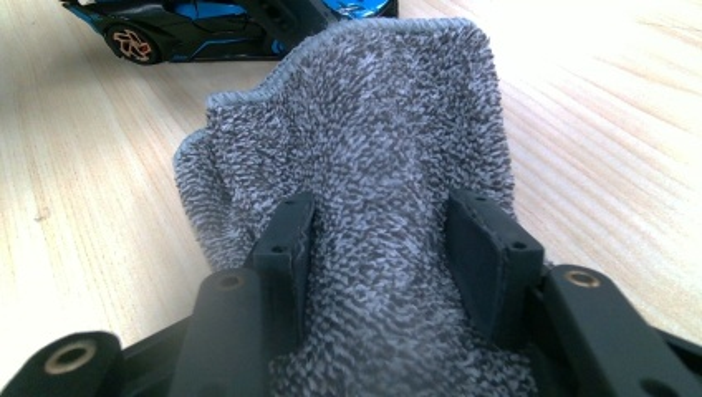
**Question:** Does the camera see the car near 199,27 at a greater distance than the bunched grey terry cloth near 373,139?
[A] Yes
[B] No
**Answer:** A

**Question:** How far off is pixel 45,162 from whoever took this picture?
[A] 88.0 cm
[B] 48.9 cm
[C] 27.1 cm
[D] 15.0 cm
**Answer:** D

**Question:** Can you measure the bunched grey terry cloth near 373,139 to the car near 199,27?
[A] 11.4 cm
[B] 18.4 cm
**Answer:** A

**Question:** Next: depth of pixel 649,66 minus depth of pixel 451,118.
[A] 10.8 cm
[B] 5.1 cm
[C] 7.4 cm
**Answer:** B

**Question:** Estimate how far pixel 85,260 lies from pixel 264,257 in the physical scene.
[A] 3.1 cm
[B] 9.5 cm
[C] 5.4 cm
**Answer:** B

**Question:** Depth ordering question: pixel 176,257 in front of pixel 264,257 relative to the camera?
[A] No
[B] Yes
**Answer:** A

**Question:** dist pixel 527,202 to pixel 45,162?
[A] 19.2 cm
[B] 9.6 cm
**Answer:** A

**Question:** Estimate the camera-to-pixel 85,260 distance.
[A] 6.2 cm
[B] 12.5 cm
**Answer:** B

